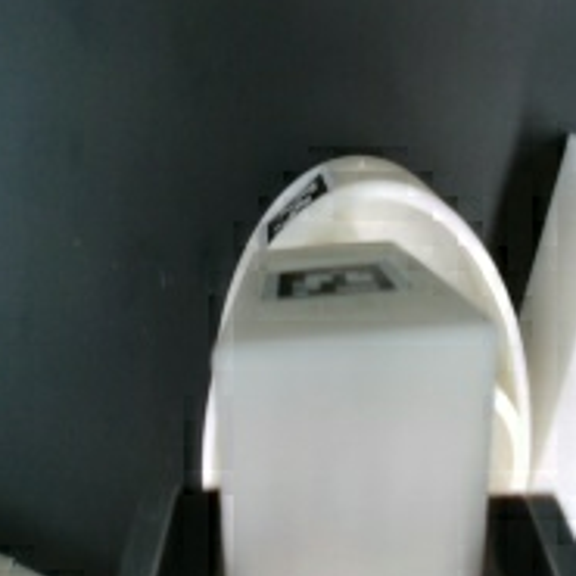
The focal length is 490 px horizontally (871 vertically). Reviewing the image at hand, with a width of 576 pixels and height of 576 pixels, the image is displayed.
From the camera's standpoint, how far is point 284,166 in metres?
0.16

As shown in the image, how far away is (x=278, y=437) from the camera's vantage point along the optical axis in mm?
69

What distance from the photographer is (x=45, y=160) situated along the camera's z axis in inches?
6.29

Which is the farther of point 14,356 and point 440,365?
point 14,356

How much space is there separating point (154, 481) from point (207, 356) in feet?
0.10

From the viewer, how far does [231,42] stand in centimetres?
15.8

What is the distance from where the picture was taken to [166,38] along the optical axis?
0.513 ft

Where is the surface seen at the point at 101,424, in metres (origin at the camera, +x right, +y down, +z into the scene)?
(-0.064, 0.026, 0.174)

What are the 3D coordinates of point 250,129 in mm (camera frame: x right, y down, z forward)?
(-12, -29, 162)

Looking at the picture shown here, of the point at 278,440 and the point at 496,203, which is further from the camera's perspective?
the point at 496,203

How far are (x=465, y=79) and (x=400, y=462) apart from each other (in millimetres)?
116

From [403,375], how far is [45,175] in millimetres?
133

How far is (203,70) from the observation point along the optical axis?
0.520ft

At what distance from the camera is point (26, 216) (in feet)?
0.53

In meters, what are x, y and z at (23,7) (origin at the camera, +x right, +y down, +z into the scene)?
(-0.080, -0.048, 0.153)

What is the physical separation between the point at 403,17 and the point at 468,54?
0.078 ft

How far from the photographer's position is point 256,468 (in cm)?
7.0

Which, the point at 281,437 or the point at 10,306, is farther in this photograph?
the point at 10,306

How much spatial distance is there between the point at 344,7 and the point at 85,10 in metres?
0.08

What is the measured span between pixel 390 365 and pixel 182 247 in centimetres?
11.1

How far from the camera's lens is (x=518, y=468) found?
15.2 centimetres
